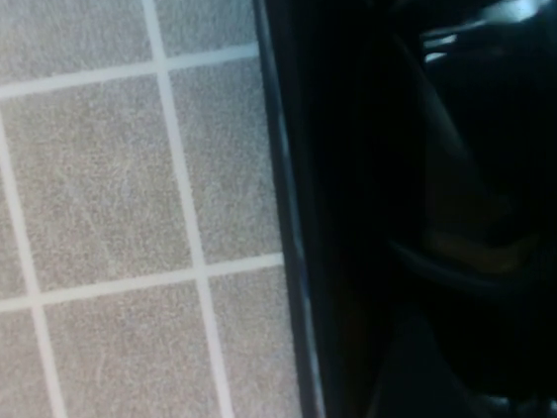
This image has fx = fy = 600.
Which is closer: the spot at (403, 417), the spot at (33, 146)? The spot at (403, 417)
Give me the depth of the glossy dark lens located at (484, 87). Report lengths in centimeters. Approx. 12.8 cm
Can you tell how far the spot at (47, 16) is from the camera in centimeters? Approx. 13.7 cm
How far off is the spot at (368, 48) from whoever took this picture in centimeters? Approx. 12.9 cm
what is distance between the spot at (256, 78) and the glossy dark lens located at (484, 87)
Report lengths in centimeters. Approx. 4.9 cm
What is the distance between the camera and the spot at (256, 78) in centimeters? Approx. 13.8 cm
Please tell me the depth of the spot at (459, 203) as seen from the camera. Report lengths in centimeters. Approx. 12.9 cm
